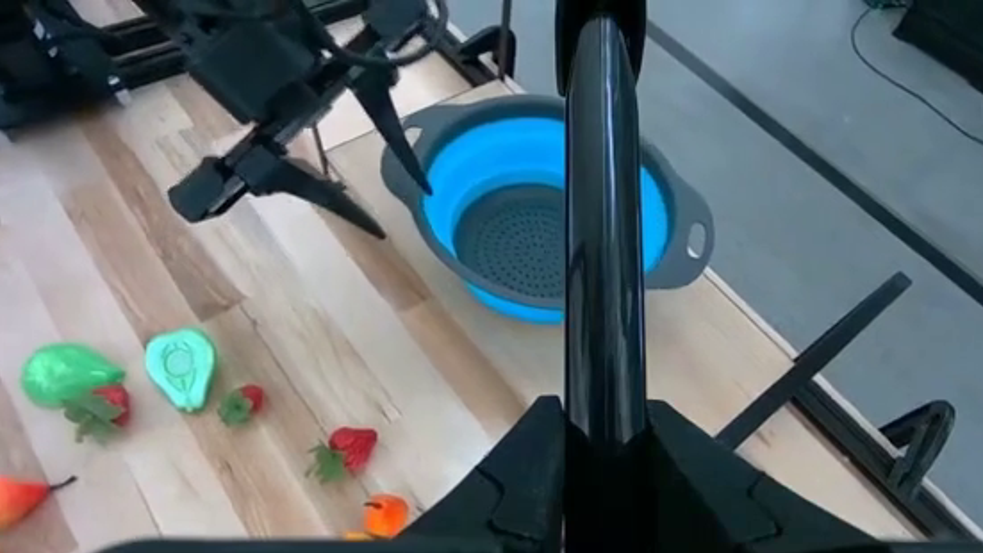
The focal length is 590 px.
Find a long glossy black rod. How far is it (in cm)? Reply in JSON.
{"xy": [598, 213], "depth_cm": 10.1}
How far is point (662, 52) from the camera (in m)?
2.124
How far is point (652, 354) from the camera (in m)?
0.460
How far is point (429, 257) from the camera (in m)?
0.497
